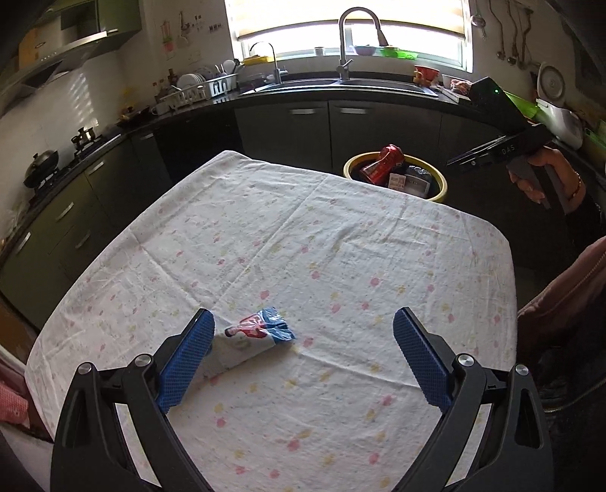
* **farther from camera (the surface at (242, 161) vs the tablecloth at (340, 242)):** The surface at (242, 161).
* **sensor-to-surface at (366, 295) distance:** 0.21 m.
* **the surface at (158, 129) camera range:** 0.98 m.
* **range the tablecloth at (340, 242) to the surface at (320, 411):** 0.18 m.
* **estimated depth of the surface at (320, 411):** 0.15 m.
